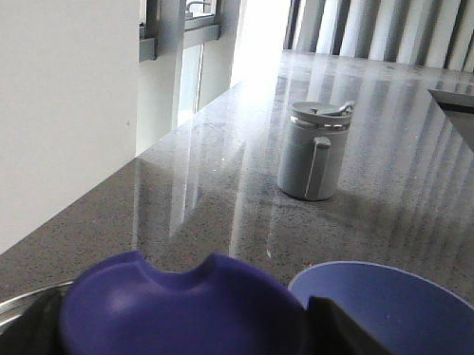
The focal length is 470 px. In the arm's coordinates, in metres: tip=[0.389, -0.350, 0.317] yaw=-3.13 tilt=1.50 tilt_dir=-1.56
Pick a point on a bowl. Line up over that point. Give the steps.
Bowl: pixel (201, 346)
Where the gripper would land: (187, 327)
Error right in the picture ≈ 0.003 m
Error up in the picture ≈ -0.013 m
Picture right, in the arm's axes = (cos(yaw), sin(yaw)) = (cos(-3.13), sin(-3.13)) = (-1.000, -0.012)
Picture up, in the arm's axes = (-sin(yaw), cos(yaw)) = (0.012, -1.000)
Move = error right × picture right + error up × picture up = 0.003 × (-1.000, -0.012) + (-0.013) × (0.012, -1.000) = (-0.003, 0.013) m
Goal = tip + move = (0.389, -0.350) + (-0.003, 0.013) = (0.386, -0.337) m
Distance to move = √((-0.003)² + 0.013²) = 0.013 m
Lined up before the move (within 0.02 m)? 0.013 < 0.02, so yes
